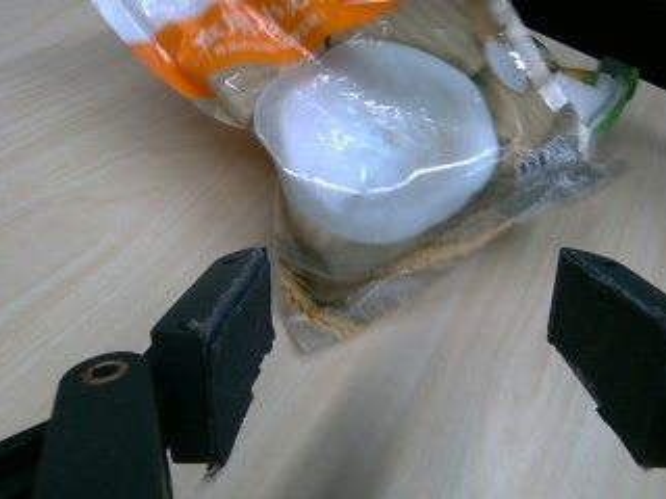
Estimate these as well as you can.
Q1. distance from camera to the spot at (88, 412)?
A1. Roughly 2.4 inches

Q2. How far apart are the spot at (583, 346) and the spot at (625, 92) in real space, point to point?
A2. Roughly 8.9 inches

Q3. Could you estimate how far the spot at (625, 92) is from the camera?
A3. Roughly 9.6 inches

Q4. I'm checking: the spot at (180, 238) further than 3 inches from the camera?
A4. Yes

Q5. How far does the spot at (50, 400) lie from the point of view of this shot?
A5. Roughly 5.4 inches

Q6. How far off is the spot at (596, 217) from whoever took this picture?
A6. Roughly 8.6 inches

